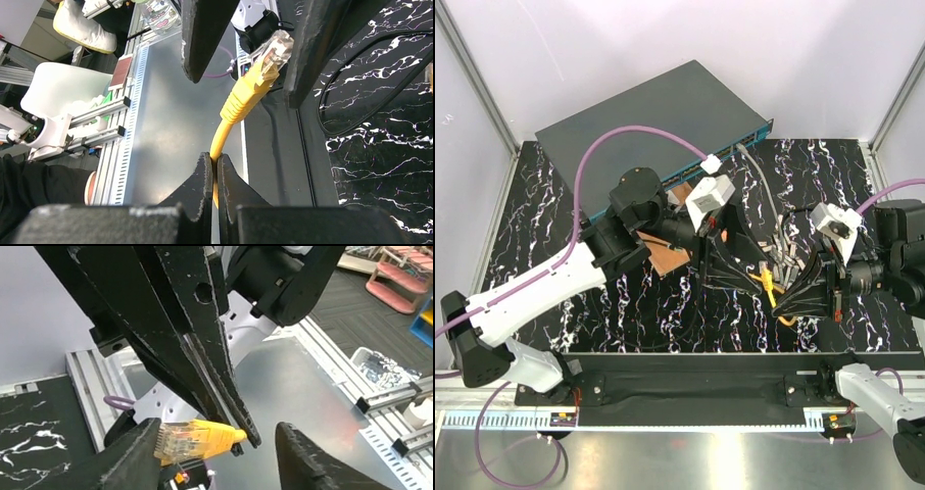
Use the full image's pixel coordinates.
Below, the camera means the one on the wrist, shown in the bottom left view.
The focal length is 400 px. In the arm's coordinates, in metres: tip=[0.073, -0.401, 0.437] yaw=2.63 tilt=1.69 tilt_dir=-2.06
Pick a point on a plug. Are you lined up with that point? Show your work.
Plug: pixel (197, 438)
Where the gripper would land if it went straight down: (218, 432)
Gap right in the image: about -0.007 m
Gap up in the image: about -0.005 m
Image right, in the arm's axes = (cos(yaw), sin(yaw)) = (cos(2.63), sin(2.63)) = (-0.872, 0.490)
Image up, in the arm's axes = (-sin(yaw), cos(yaw)) = (-0.490, -0.872)
Move = gap right * image right + gap up * image up = -0.007 * (-0.872, 0.490) + (-0.005) * (-0.490, -0.872) = (0.009, 0.001) m
New position = tip + move = (0.073, -0.401) + (0.009, 0.001) = (0.082, -0.400) m
Length of the move = sqrt(0.009^2 + 0.001^2) = 0.009 m
Lined up (within 0.02 m)? 0.009 < 0.02, so yes
